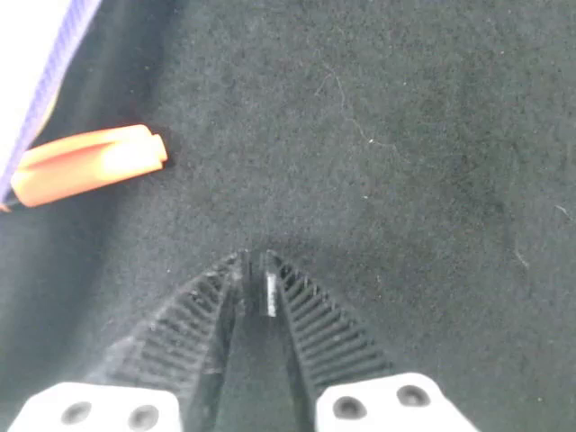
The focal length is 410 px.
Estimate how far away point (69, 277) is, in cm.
13.8
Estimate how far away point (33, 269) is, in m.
0.14
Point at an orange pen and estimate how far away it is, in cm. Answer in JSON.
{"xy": [76, 164], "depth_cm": 13.3}
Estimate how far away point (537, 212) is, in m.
0.17
